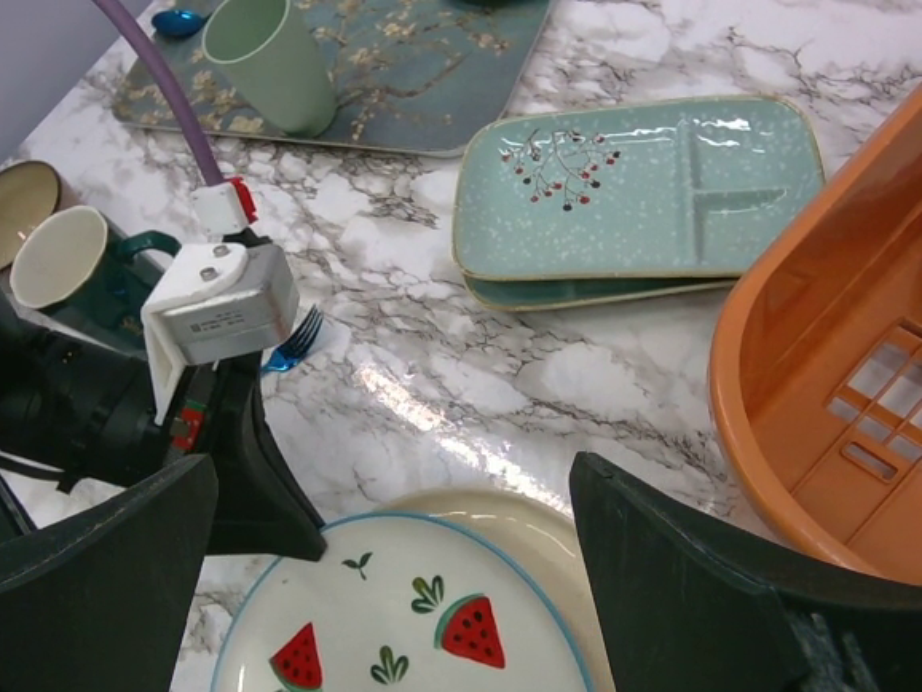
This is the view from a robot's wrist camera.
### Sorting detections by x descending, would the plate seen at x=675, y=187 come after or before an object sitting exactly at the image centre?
Before.

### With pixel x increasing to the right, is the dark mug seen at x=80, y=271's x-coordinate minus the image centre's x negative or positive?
Negative.

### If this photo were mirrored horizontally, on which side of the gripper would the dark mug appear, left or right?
Right.

